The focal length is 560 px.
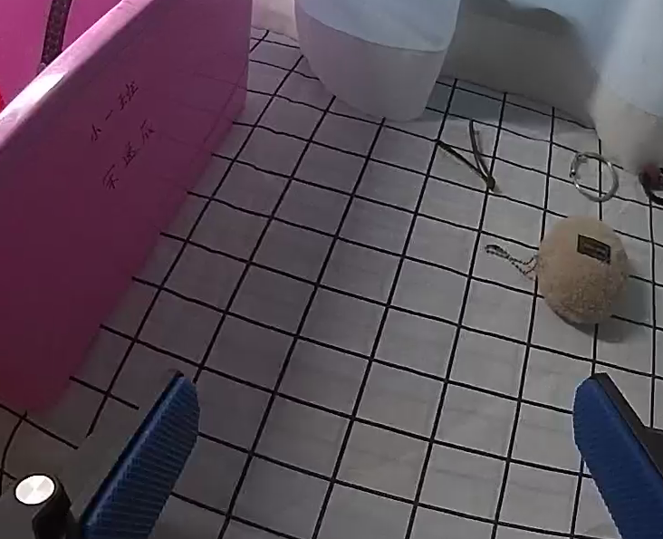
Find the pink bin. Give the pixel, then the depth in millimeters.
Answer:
(25,205), 206 millimeters

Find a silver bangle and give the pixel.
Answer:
(596,178)

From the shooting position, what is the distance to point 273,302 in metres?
0.351

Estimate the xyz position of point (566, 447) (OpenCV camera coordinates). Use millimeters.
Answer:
(139, 110, 304)

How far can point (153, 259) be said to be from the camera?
1.186 ft

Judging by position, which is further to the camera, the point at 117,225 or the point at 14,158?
the point at 117,225

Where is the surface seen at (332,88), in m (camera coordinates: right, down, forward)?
(0.000, -0.151, 0.450)

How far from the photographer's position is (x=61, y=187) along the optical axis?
0.744ft

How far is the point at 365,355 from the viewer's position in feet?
1.096

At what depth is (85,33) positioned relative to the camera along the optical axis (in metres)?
0.196

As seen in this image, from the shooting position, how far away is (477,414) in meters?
0.316

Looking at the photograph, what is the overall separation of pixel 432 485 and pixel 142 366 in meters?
0.183

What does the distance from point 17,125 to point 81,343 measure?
0.174m

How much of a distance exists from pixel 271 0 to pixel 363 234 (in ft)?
0.850

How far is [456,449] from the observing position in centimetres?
30.4

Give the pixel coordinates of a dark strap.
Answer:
(59, 10)

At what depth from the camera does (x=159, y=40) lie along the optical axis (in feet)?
0.831

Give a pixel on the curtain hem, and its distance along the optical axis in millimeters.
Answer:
(379, 78), 416 millimeters

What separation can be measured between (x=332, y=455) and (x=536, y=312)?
0.164 metres

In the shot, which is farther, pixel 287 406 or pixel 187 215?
pixel 187 215

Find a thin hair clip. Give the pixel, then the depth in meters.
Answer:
(479, 160), 0.423 meters

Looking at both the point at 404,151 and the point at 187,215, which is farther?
the point at 404,151
